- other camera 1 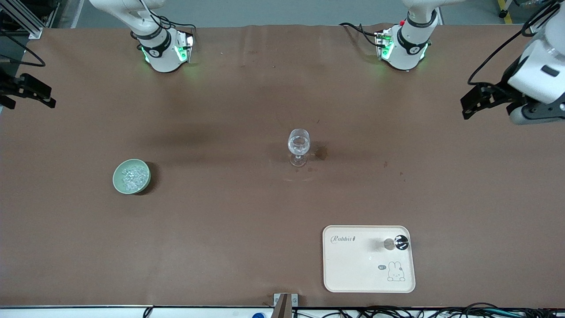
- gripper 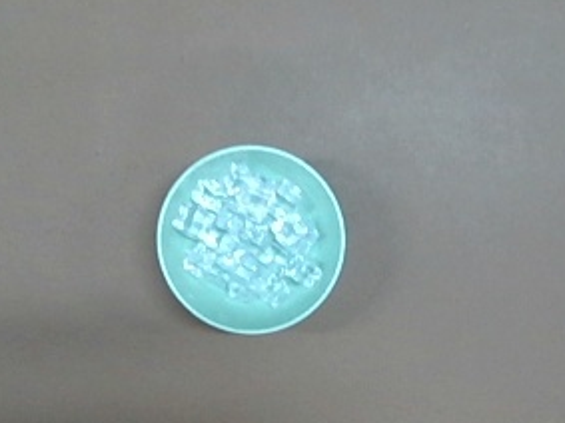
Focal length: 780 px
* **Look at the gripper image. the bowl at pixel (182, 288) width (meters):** 0.136
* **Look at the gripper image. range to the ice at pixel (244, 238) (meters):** 0.578
